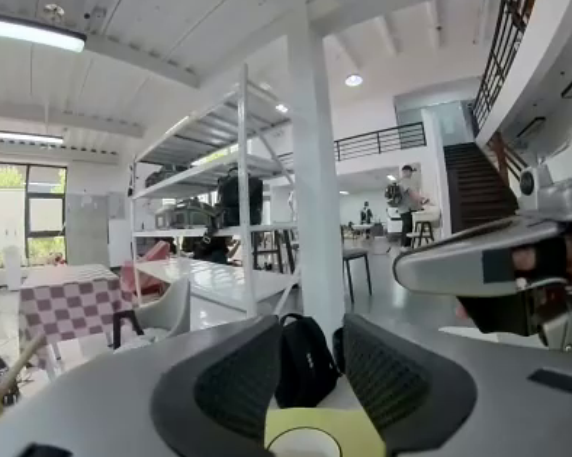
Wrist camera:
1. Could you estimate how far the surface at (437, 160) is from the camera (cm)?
~254.1 centimetres
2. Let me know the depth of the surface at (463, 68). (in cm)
~454.5 centimetres
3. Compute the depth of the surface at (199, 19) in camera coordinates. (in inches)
~57.4 inches
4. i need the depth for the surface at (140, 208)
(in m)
~4.971 metres
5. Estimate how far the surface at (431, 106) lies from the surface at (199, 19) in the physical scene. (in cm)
~769.5 centimetres
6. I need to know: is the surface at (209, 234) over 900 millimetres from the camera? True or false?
True
